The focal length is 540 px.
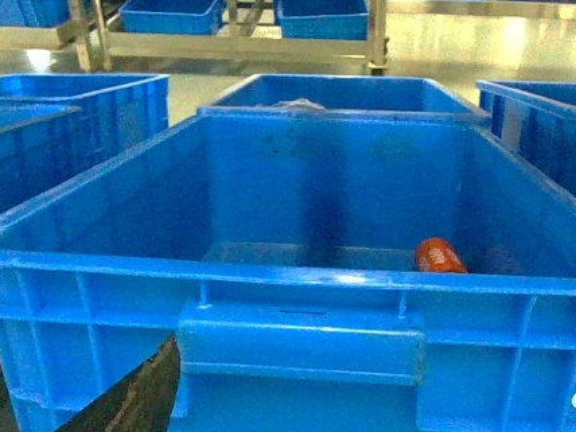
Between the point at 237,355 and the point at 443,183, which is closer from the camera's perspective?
the point at 237,355

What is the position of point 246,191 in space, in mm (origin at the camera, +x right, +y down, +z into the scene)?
(-47, -28, 647)

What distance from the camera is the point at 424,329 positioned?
21.8 cm

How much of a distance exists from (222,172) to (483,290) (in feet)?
1.525

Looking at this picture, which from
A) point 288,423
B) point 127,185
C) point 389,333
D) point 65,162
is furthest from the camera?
point 65,162

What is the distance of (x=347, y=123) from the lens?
0.615 meters

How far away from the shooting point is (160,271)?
0.226m

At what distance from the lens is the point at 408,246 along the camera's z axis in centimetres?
64.5

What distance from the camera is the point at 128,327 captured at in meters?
0.243

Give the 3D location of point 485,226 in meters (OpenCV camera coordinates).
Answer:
(0.185, 0.010, 0.496)

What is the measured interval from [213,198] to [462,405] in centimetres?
45.5

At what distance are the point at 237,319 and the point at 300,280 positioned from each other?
0.031 m

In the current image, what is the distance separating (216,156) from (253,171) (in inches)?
1.82

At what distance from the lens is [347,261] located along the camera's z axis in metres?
0.622

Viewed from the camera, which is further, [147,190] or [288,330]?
[147,190]

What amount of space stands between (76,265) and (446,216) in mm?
484

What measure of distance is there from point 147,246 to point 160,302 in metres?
0.227

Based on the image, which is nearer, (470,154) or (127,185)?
(127,185)

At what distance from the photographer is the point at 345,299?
0.730ft

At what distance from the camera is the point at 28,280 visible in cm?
23.9

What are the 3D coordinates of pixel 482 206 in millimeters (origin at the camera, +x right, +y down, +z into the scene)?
(190, -9, 516)

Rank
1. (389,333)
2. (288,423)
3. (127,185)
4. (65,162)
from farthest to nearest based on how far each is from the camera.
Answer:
1. (65,162)
2. (127,185)
3. (288,423)
4. (389,333)

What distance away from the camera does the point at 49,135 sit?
62.1cm
